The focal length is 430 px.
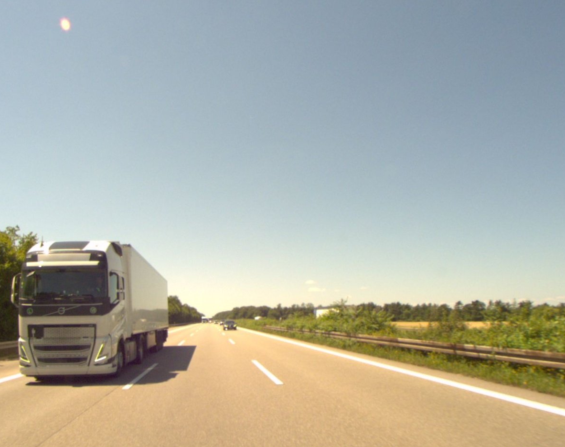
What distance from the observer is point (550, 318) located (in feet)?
38.4

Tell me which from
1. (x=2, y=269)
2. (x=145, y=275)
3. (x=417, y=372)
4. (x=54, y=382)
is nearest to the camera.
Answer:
(x=54, y=382)

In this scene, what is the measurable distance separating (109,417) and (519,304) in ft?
35.8

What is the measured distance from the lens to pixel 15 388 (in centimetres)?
955

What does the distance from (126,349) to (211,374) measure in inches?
106

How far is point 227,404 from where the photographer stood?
7.82 meters

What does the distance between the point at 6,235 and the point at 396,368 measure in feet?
90.3

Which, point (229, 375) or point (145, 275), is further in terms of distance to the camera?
point (145, 275)

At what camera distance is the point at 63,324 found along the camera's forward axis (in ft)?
32.4

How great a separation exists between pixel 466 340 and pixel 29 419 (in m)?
10.7

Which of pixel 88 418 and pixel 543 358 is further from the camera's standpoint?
pixel 543 358

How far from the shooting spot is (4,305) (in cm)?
2414

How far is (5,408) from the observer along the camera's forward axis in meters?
7.22

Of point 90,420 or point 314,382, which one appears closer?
point 90,420

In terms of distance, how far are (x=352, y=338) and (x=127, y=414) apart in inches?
598

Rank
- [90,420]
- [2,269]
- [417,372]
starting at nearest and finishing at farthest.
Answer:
1. [90,420]
2. [417,372]
3. [2,269]

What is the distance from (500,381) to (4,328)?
24.9 metres

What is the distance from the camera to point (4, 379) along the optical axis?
37.0 ft

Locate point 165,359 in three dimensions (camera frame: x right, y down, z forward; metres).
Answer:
(-4.95, 5.56, 16.99)

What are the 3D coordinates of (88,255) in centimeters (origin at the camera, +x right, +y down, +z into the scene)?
(-508, 75, 1075)

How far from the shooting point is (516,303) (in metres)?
12.5

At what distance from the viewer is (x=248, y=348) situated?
887 inches

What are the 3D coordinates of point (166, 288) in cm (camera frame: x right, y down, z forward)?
(-699, 375, 2495)
